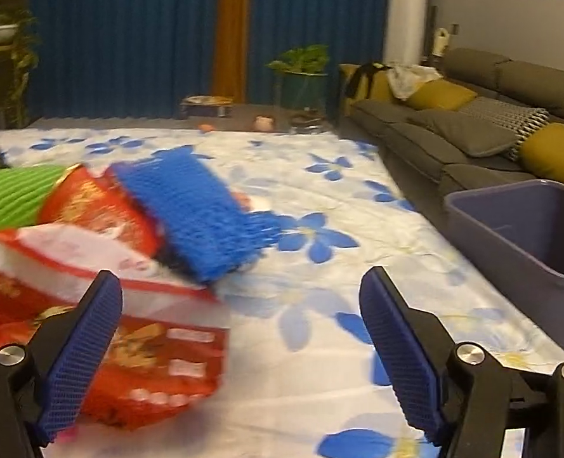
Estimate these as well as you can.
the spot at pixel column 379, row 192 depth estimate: 0.55 m
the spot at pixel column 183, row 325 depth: 0.22 m
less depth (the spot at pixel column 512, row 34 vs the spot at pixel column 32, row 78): The spot at pixel column 512, row 34
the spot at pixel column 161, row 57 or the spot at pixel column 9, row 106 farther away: The spot at pixel column 161, row 57
